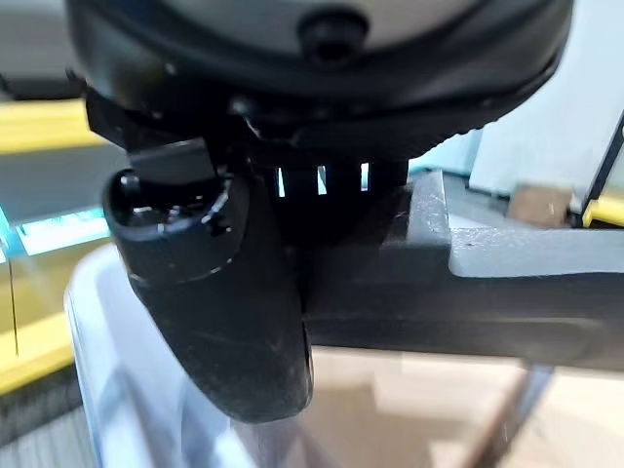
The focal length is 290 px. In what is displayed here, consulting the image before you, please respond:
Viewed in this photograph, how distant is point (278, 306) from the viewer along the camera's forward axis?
78 millimetres

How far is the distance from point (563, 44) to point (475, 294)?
5.7 cm

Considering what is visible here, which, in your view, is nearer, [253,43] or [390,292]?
[253,43]

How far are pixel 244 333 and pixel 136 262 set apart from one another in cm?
3.1

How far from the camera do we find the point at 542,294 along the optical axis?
0.257ft

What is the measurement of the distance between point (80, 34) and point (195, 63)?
1.9 centimetres

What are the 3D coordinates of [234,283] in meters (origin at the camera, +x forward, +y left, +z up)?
(0.070, 0.018, -0.010)

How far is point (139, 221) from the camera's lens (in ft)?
0.21

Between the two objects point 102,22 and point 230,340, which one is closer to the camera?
point 102,22

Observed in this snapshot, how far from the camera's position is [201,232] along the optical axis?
0.06 metres

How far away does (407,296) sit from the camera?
0.08 m

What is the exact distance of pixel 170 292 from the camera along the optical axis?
0.228ft

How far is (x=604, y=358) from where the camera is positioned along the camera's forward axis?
0.285 feet

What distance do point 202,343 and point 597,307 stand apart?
0.11 metres

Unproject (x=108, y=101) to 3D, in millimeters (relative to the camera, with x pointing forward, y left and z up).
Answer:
(58, 40, 27)

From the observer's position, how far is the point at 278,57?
48 millimetres
